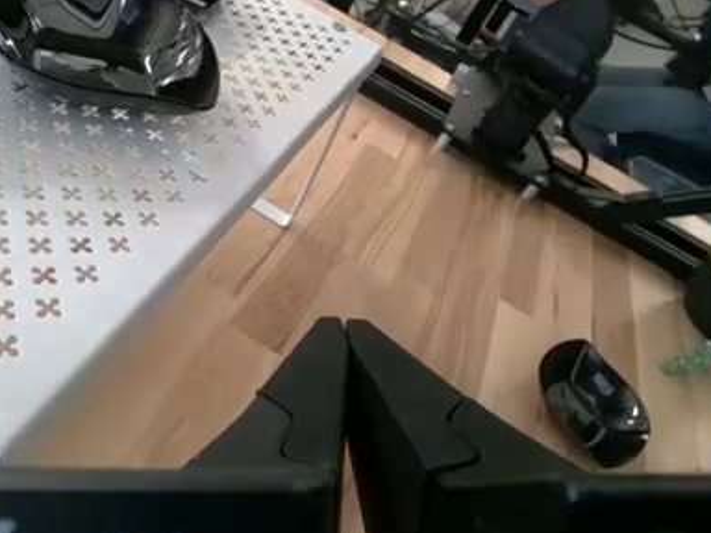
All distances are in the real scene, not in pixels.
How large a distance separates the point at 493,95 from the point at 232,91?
535mm

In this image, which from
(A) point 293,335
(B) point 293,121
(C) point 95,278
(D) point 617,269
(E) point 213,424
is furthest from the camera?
(D) point 617,269

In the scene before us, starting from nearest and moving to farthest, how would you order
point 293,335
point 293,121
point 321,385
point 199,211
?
point 321,385 < point 199,211 < point 293,121 < point 293,335

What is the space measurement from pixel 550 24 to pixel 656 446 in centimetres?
38.0

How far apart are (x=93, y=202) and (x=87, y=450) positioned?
15.5 centimetres

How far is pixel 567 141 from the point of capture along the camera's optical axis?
2.464 feet

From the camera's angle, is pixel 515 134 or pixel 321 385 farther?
pixel 515 134

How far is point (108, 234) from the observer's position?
0.178m

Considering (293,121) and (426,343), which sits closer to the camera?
(293,121)

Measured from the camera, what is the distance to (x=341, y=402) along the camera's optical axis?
7.4 cm

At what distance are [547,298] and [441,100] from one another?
27.4cm

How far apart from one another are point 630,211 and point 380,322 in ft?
1.206

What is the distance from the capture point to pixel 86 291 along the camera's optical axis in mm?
160

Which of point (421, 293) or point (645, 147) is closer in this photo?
point (421, 293)

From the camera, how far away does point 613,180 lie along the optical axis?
2.490 feet

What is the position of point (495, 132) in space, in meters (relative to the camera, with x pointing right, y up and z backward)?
(0.147, 0.143, -0.651)

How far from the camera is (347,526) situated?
31.8cm

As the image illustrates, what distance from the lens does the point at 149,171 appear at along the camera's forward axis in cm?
20.4

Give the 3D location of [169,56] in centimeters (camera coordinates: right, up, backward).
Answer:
(-7.1, 8.0, -21.9)

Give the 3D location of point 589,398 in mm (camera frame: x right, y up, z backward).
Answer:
(163, -93, -441)

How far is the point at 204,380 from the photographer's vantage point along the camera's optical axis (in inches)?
13.31

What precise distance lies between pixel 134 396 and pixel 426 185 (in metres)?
0.365

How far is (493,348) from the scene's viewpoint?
467 millimetres
